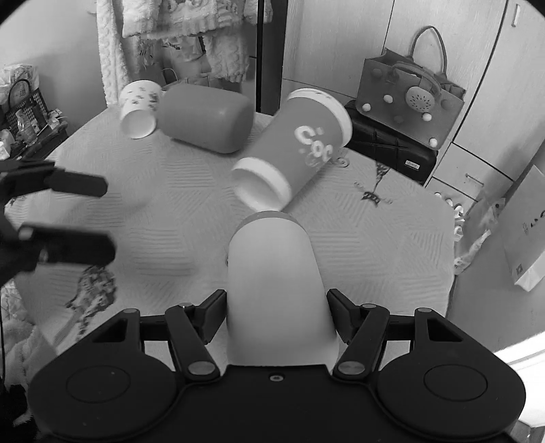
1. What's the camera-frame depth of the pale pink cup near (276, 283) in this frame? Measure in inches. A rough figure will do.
5 in
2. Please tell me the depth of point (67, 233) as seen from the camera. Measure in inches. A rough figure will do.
3 in
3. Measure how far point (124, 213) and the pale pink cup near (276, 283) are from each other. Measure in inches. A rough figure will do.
8 in
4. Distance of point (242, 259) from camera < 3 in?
no
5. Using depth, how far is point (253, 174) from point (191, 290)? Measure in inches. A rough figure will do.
4 in
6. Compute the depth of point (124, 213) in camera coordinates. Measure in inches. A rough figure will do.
9 in
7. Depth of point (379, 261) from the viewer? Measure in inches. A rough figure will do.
9 in
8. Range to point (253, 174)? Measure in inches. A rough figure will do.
8 in
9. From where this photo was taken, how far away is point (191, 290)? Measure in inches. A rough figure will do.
8 in
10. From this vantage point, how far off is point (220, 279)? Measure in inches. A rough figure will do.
8 in
